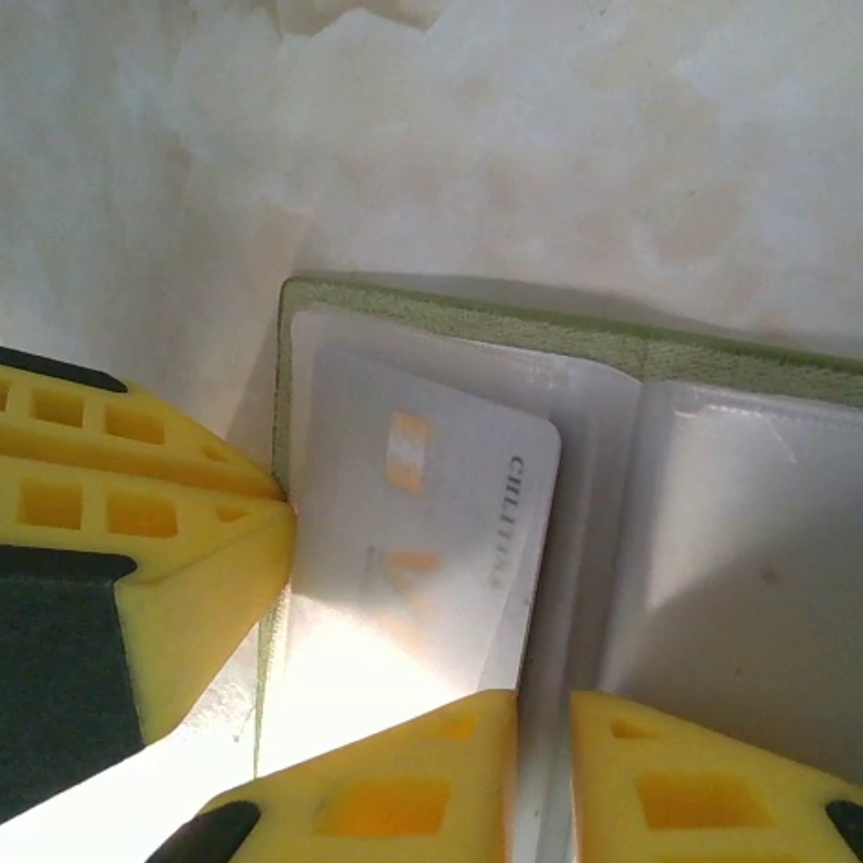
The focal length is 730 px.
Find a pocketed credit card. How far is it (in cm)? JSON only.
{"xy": [426, 499], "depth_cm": 11.1}
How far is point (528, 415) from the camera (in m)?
0.099
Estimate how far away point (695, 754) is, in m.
0.073
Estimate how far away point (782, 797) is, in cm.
6.5
